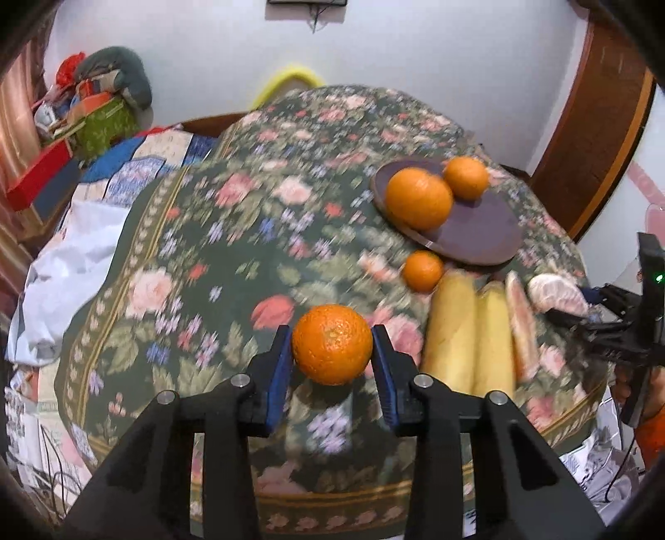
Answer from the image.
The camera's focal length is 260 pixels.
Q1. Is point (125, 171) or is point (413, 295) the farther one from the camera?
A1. Point (125, 171)

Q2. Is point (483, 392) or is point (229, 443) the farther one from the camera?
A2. Point (483, 392)

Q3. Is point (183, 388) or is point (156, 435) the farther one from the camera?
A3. Point (183, 388)

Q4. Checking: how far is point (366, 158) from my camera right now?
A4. 0.345 meters

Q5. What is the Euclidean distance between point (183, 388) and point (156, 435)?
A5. 0.108 meters

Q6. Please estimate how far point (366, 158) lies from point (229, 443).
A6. 0.365 meters

